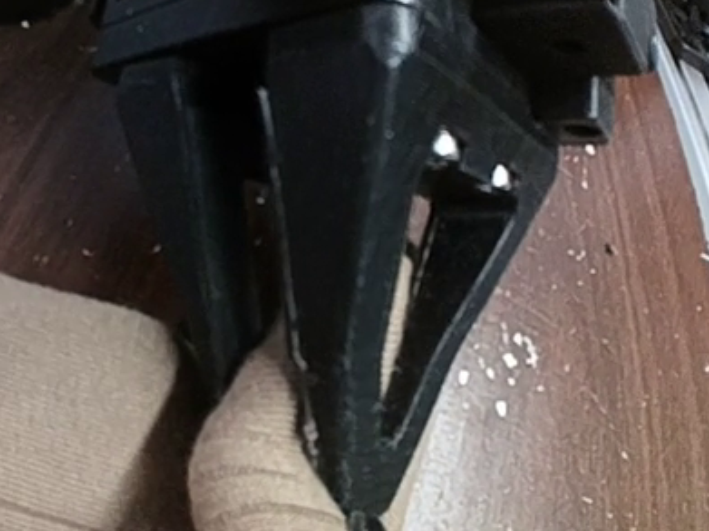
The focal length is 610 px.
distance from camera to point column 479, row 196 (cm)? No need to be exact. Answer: 11 centimetres
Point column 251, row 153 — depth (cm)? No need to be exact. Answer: 11 centimetres
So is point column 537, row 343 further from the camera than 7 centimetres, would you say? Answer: Yes
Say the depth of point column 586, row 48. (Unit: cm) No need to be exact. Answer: 8 centimetres
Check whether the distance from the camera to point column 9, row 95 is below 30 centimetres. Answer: Yes
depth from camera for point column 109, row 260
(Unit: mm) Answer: 134 millimetres
